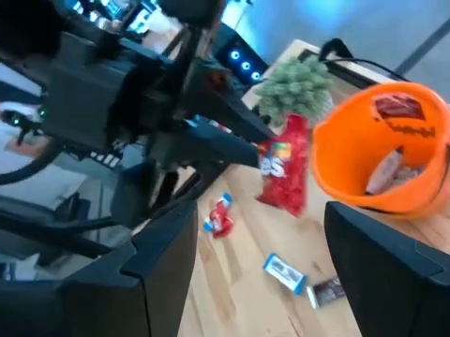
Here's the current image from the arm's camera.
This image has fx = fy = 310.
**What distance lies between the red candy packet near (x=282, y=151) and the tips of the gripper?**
Approximately 73 millimetres.

